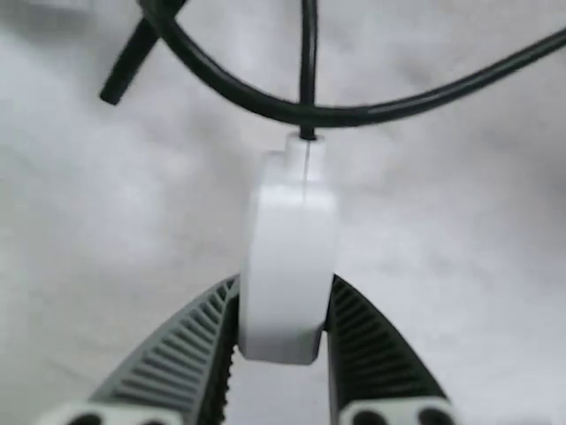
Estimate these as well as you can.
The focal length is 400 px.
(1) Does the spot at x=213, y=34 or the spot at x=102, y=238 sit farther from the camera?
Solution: spot at x=102, y=238
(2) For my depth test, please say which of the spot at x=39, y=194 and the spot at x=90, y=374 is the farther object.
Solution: spot at x=90, y=374
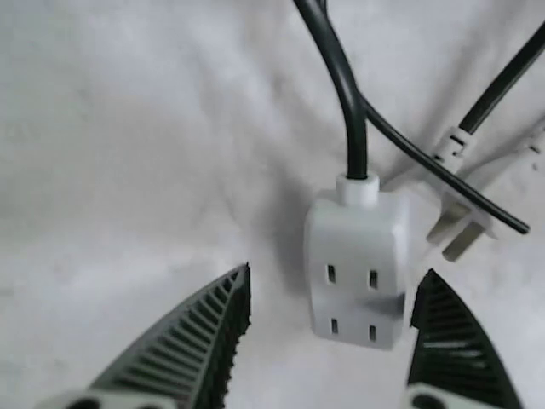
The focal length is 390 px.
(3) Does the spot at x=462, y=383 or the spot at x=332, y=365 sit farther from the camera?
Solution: spot at x=332, y=365
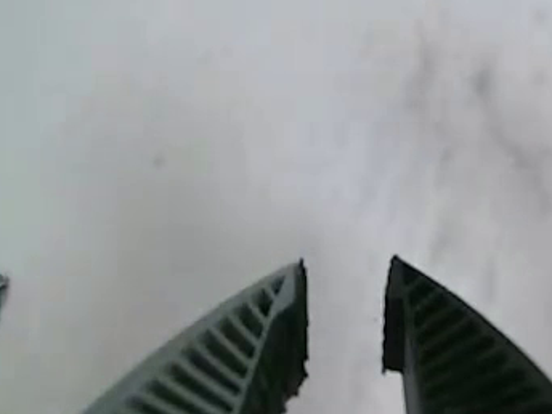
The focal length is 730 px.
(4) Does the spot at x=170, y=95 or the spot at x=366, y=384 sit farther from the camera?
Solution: spot at x=170, y=95
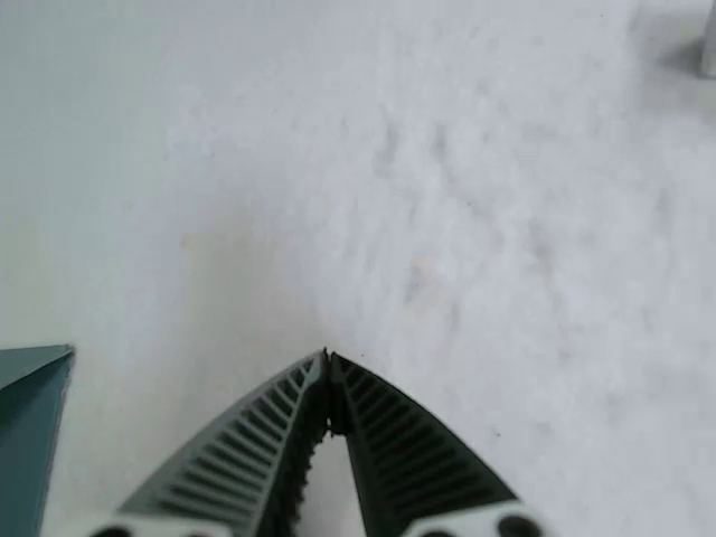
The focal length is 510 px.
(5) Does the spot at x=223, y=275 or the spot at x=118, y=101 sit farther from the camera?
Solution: spot at x=118, y=101
